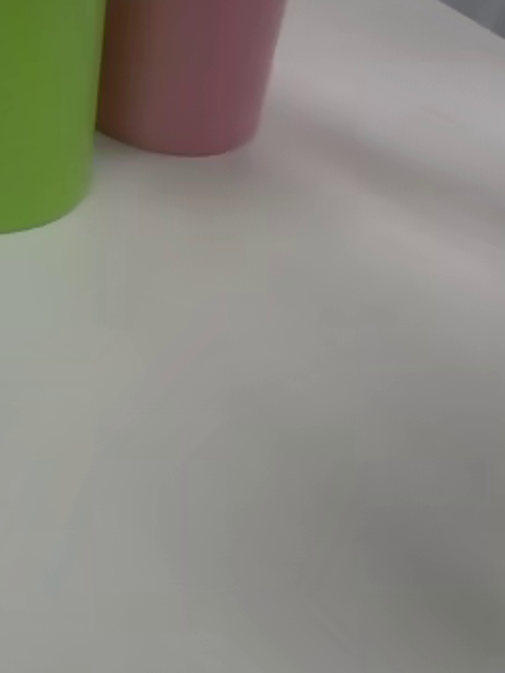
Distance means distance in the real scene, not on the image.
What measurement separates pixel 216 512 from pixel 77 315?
0.151 metres

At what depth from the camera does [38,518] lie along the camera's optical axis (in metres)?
0.372

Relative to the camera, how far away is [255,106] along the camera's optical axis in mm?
647

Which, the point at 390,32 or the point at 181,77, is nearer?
the point at 181,77

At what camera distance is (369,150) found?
2.305 ft

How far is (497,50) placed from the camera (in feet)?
3.090

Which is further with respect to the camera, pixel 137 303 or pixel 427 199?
pixel 427 199

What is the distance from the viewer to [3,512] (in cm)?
37.0

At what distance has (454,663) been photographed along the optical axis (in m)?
0.354

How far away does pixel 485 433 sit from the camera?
47.4 centimetres

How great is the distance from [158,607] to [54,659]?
0.160 ft

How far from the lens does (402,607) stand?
372 millimetres

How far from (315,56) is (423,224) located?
262 mm

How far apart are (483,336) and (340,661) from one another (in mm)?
274

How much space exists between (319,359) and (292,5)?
53.0 cm

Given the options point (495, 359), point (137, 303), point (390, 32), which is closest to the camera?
point (137, 303)

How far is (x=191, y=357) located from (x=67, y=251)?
0.109 m

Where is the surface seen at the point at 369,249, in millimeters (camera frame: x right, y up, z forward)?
(84, 60, 592)

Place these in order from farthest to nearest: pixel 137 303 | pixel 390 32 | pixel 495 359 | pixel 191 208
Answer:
1. pixel 390 32
2. pixel 191 208
3. pixel 495 359
4. pixel 137 303

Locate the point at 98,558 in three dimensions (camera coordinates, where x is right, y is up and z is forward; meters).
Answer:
(-0.069, -0.100, 0.362)

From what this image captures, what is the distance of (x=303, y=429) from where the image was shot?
44.7cm

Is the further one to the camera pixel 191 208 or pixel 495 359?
pixel 191 208

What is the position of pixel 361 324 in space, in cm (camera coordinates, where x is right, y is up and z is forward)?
(7.0, 0.7, 52.7)
